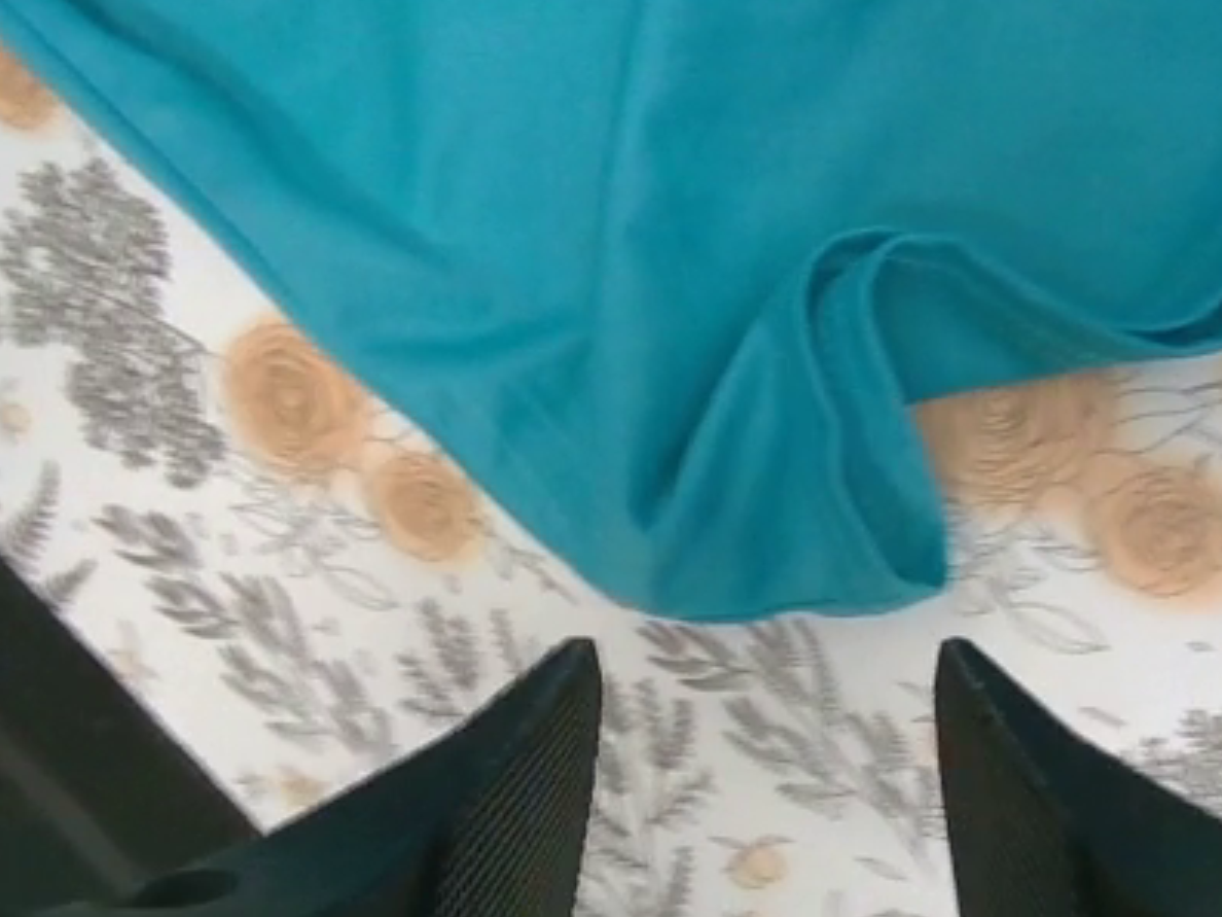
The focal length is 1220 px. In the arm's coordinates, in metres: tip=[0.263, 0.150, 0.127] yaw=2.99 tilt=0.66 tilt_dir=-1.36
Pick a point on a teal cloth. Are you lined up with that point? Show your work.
Teal cloth: at (683, 112)
Going straight down, the gripper lands at: (905, 481)
Error right in the image ≈ -0.044 m
Error up in the image ≈ 0.071 m
Image right, in the arm's axes = (cos(yaw), sin(yaw)) = (cos(2.99), sin(2.99)) = (-0.989, 0.151)
Image up, in the arm's axes = (-sin(yaw), cos(yaw)) = (-0.151, -0.989)
Move = error right × image right + error up × image up = -0.044 × (-0.989, 0.151) + 0.071 × (-0.151, -0.989) = (0.033, -0.077) m
Target = tip + move = (0.263, 0.150) + (0.033, -0.077) = (0.296, 0.073) m
Distance to move = √(0.033² + (-0.077)²) = 0.084 m
Lined up (within 0.02 m)? 0.084 ≥ 0.02, so no
